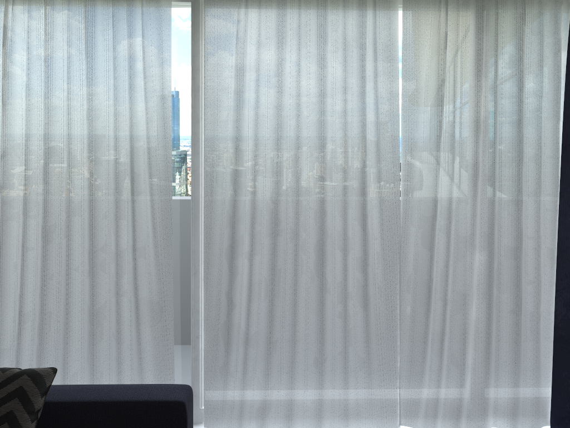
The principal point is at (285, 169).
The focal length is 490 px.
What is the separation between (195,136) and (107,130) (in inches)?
19.7

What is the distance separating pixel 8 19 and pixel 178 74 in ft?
3.17

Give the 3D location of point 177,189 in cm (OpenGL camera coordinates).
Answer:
(-63, -11, -291)

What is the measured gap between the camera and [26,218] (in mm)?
2774

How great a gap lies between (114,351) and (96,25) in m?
1.85

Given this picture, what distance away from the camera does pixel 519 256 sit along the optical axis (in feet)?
9.10

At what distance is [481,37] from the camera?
2.75 m

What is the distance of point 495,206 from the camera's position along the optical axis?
2.80m

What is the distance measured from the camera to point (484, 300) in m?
2.82

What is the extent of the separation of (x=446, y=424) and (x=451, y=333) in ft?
1.73

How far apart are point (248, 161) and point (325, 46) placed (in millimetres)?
774

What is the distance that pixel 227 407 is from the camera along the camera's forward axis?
2.79 metres

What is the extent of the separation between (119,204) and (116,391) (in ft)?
3.26

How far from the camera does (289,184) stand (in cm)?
280

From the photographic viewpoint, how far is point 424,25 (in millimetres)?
2787

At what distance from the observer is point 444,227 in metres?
2.81

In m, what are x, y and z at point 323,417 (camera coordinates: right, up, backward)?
(0.22, -1.40, -2.79)

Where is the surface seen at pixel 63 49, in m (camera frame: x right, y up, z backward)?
(-1.26, 0.69, -2.80)
